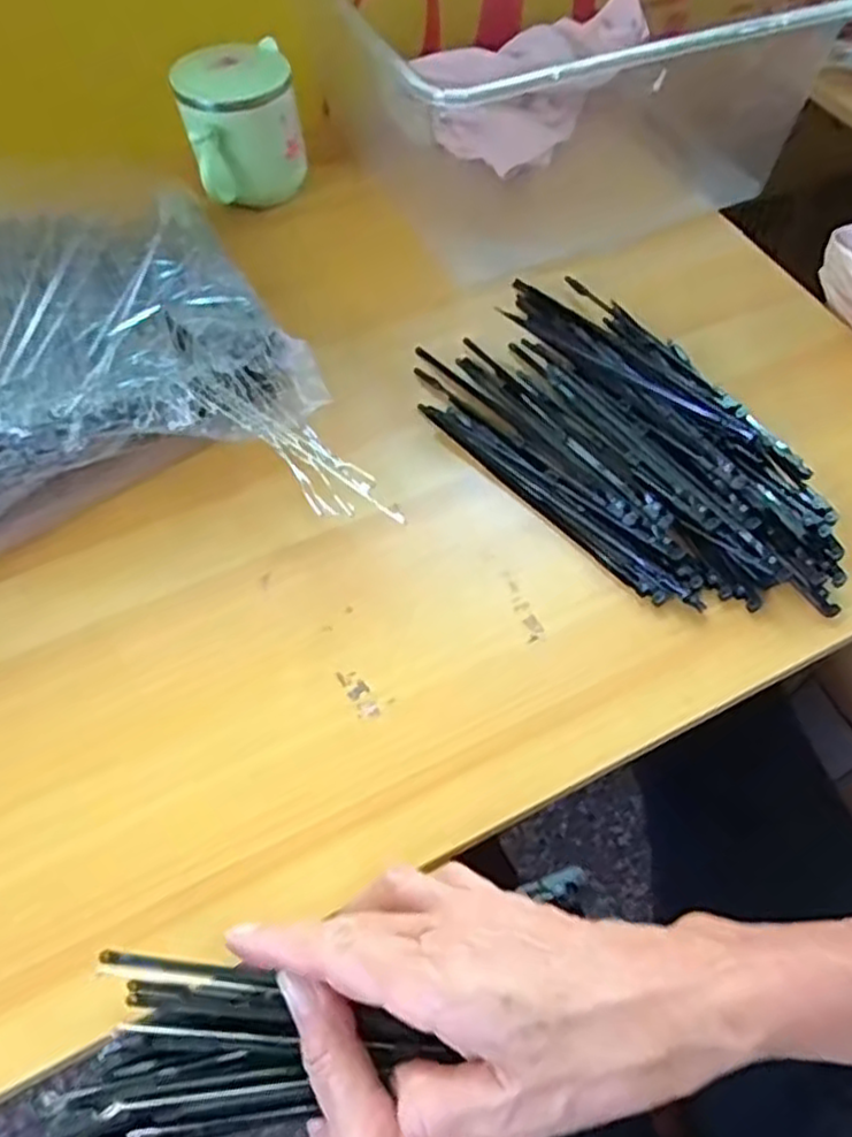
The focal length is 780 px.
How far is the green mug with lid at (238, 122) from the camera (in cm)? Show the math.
Edges: (220, 43), (273, 206)
Real size ~ 12.2 cm
Apparent size = sqrt((273 - 220)**2 + (206 - 43)**2) = 171 px
Depth = focal length * real size / apparent size = 780 * 12.2 / 171 = 55.6 cm
